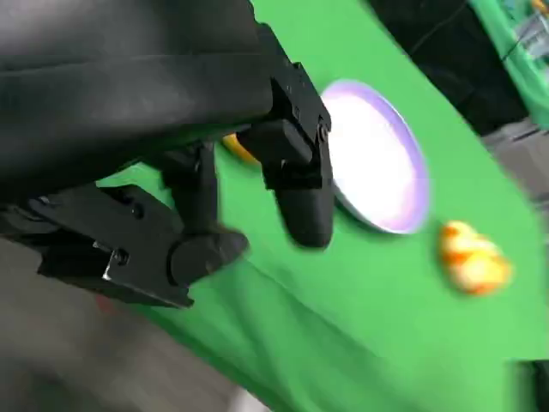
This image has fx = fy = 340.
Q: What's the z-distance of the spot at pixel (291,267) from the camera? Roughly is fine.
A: About 12 inches
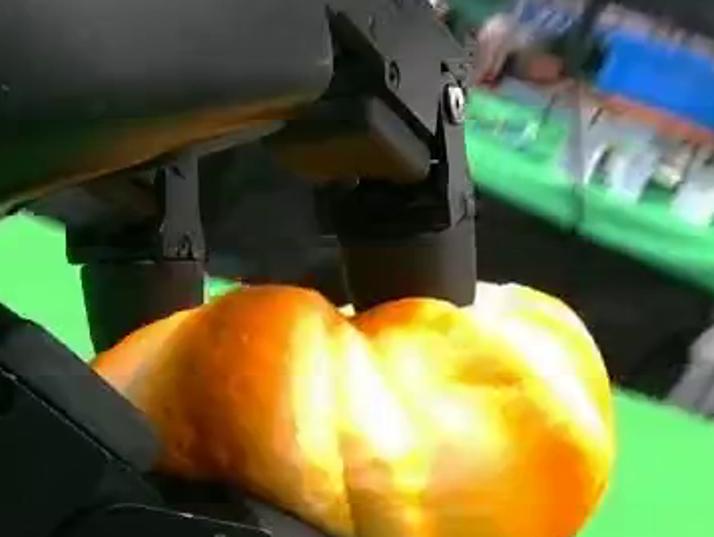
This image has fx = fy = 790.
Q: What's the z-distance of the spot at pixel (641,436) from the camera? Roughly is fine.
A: About 19 inches
